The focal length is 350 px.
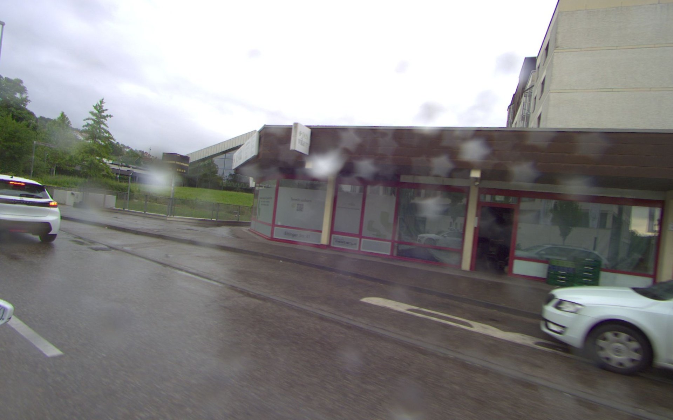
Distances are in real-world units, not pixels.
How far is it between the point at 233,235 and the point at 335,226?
16.6 feet

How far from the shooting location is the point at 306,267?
924 centimetres

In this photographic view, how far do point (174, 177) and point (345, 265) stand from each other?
47.1 ft

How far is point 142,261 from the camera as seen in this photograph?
784cm

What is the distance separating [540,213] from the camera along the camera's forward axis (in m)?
10.9

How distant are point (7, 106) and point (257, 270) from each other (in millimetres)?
35273

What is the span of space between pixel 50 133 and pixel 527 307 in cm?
7856

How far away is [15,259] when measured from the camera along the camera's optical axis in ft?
22.8

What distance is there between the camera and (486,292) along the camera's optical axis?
8.02 meters

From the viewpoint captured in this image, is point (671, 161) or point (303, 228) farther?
point (303, 228)

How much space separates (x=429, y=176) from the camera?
39.5 feet

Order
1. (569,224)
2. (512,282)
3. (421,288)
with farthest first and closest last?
(569,224) > (512,282) > (421,288)

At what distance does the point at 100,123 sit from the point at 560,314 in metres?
48.3

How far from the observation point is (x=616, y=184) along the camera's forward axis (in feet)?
31.3

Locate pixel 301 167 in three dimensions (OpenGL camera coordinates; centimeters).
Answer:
(-139, 192, -1342)

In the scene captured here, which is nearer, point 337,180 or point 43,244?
point 43,244

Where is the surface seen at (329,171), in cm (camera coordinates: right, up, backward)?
(-31, 169, -1269)

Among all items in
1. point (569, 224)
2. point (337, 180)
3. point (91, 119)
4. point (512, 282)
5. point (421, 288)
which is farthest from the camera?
point (91, 119)

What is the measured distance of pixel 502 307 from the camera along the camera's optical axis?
690cm

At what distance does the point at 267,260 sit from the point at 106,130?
41661 mm

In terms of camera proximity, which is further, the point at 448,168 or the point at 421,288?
the point at 448,168

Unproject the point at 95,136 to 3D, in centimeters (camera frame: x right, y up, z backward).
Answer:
(-2801, 927, -3998)

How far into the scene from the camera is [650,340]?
4414 millimetres
